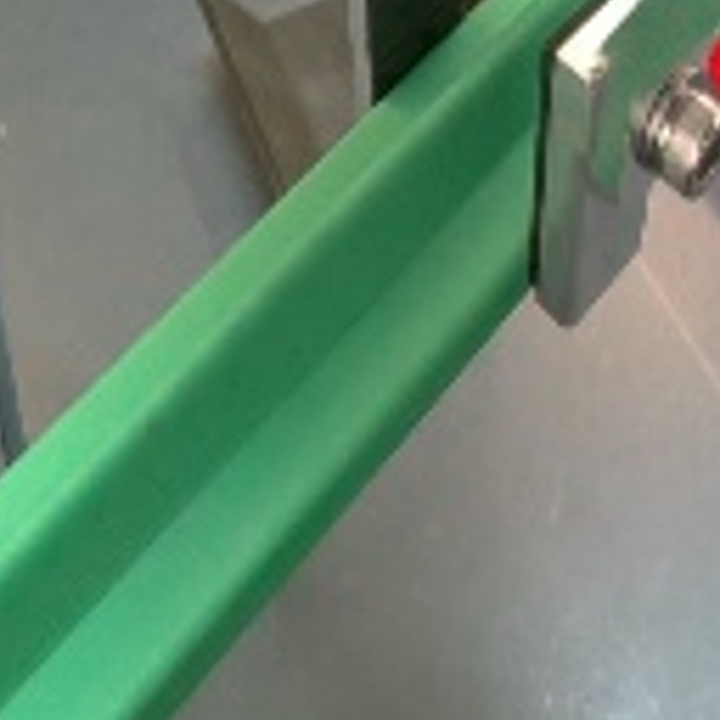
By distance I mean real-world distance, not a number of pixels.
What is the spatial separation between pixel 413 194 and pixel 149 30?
355 millimetres

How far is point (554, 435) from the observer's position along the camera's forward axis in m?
0.321

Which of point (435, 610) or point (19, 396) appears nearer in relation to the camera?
point (435, 610)

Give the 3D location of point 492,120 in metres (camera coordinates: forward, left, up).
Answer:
(0.139, -0.021, 0.029)

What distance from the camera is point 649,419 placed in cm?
32.0

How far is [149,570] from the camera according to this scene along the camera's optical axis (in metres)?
0.120

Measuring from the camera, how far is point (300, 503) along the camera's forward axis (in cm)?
12.1

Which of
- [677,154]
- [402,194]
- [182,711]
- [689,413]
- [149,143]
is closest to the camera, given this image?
[677,154]

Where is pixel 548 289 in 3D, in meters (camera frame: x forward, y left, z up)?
(0.129, -0.028, 0.008)

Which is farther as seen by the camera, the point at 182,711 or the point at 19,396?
the point at 19,396

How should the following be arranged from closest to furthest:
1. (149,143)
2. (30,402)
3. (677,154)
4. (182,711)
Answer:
(677,154), (182,711), (30,402), (149,143)

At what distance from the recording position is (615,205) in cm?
12.1

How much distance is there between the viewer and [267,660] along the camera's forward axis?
0.967ft

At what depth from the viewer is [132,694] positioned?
113 millimetres

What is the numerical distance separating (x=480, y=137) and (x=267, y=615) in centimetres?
19.4

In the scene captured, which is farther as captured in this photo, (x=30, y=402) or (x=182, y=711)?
(x=30, y=402)

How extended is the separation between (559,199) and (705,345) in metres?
0.242

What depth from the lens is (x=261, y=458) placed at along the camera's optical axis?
0.125 m

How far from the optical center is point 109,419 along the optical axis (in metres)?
0.115

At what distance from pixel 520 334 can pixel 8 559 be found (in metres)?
0.258

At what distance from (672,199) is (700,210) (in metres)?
0.012

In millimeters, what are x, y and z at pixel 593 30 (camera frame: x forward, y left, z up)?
(103, -28, 30)
